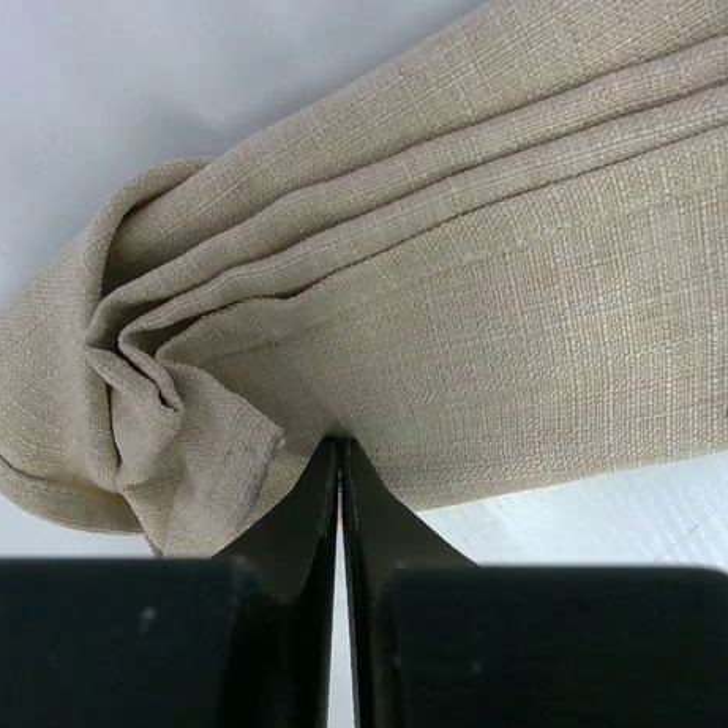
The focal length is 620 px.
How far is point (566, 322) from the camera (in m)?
0.119
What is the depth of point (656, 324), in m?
0.118
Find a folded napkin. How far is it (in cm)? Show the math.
Location: (525, 269)
Edge pixels: (371, 73), (455, 503)
Size in the image = √((455 - 371)² + (503 - 73)²) = 438 px
Real size ≈ 8.9 cm
Depth = focal length × real size / size in the image = 620 × 8.9 / 438 = 12.6 cm
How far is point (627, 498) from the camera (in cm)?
14.8
